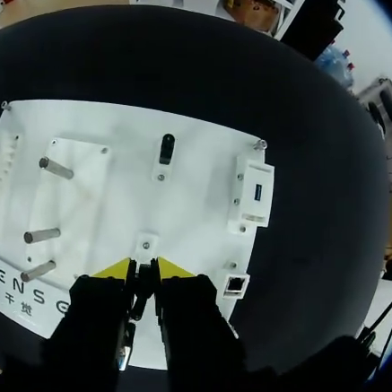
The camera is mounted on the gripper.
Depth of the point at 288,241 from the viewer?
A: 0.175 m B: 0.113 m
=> A
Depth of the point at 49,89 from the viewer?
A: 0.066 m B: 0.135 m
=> B
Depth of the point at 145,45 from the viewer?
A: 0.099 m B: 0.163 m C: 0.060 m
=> B
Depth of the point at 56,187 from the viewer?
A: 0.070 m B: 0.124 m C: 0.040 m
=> B
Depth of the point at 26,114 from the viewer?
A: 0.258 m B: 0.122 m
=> B
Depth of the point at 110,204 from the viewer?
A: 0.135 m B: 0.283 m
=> A
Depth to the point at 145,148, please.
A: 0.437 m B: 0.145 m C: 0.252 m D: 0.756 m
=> B
